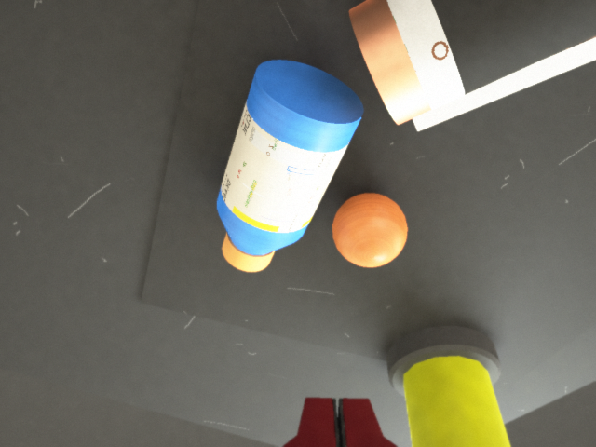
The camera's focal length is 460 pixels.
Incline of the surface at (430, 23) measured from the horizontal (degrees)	35
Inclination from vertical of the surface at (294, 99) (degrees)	0
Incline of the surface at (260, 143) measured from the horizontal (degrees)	36
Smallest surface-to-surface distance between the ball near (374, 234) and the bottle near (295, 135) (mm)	16
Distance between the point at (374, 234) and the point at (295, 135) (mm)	80
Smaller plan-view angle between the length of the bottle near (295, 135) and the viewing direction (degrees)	17
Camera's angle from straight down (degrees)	42
